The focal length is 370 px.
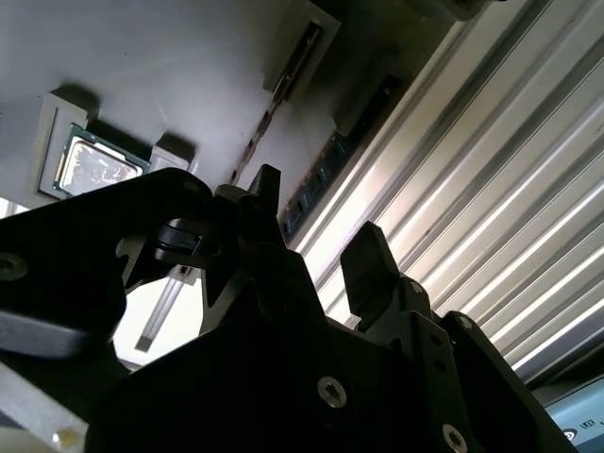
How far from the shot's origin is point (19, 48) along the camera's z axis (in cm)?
15.6

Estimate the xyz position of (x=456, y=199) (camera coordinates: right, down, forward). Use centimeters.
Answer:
(8.6, -1.5, 20.7)

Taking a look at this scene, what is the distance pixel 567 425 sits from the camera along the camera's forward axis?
0.26m

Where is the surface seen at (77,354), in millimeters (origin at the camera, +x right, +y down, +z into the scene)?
(-38, 22, 63)

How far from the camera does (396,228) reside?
21.6 centimetres

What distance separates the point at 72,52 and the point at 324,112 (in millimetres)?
112

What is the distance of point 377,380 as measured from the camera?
0.253 feet

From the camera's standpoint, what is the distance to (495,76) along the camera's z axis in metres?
0.17

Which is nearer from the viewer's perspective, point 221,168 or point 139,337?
point 221,168

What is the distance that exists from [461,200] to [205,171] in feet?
0.46

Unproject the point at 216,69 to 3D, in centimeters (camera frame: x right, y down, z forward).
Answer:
(-3.7, -6.9, 16.3)

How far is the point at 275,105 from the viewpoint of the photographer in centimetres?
15.2

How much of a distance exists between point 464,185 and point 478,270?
64 mm

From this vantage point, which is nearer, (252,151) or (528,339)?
(252,151)

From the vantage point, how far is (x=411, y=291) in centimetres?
11.6

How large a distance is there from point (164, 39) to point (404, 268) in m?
0.18

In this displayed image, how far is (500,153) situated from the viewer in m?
0.19

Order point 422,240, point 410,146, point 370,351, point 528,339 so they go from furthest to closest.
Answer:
point 528,339 → point 422,240 → point 410,146 → point 370,351

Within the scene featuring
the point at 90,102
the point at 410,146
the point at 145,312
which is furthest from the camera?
the point at 145,312

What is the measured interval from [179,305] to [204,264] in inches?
6.06

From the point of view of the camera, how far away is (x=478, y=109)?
18.1cm

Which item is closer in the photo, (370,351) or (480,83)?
(370,351)

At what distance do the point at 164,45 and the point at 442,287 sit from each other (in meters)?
0.21
